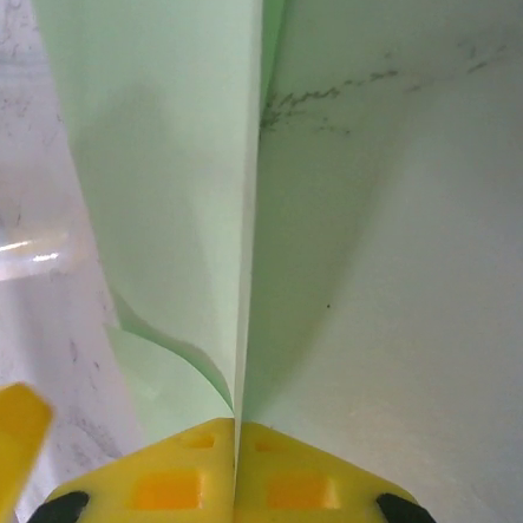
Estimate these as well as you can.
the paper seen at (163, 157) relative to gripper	left by 18mm / up by 48mm / forward by 47mm
